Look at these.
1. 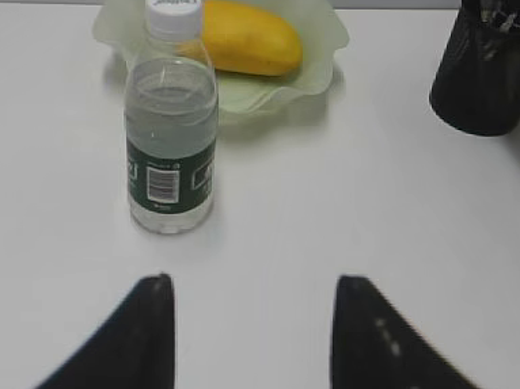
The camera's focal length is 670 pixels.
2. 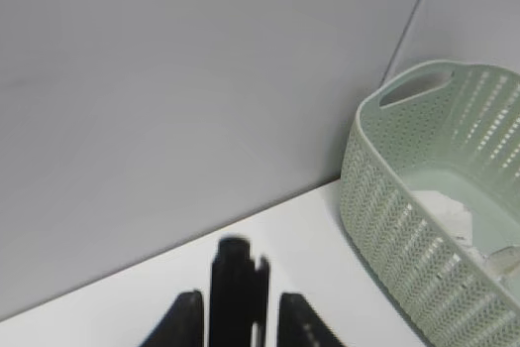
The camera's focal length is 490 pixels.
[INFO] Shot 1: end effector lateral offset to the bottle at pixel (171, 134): 2 in left
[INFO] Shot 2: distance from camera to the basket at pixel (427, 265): 10 in
